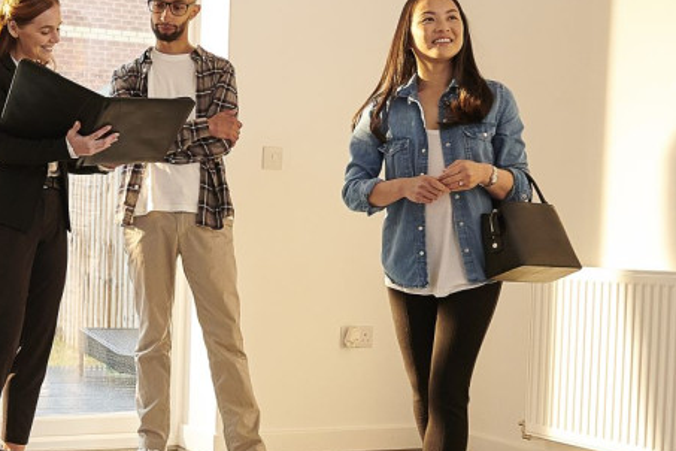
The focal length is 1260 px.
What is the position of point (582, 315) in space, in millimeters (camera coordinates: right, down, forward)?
(827, 305, 4272)

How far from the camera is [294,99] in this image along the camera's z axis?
15.7 ft

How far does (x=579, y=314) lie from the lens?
14.1 ft

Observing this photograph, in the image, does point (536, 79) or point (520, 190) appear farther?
point (536, 79)

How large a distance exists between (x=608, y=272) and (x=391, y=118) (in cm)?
112

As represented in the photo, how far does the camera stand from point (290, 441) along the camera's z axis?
4782mm

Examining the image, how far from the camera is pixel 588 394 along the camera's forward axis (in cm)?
424

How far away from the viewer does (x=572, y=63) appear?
449cm

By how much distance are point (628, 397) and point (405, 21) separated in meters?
1.49

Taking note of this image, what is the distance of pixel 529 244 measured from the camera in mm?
3182

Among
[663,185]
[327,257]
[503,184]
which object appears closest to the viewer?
[503,184]

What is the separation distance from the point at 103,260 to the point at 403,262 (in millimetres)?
1797

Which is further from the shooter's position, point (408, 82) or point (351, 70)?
point (351, 70)

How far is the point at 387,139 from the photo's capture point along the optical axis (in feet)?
11.4

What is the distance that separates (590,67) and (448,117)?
1231 mm

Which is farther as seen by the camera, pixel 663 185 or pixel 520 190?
pixel 663 185

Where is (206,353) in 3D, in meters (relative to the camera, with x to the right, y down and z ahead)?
(-0.49, 0.47, 4.63)

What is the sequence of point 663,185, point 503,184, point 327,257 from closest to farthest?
point 503,184
point 663,185
point 327,257

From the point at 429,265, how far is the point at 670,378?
1.07 m

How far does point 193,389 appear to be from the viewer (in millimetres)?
4831

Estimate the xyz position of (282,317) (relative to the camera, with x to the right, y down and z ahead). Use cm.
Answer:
(-21, 35, 479)

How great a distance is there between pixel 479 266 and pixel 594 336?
44.3 inches

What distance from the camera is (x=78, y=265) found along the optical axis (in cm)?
474
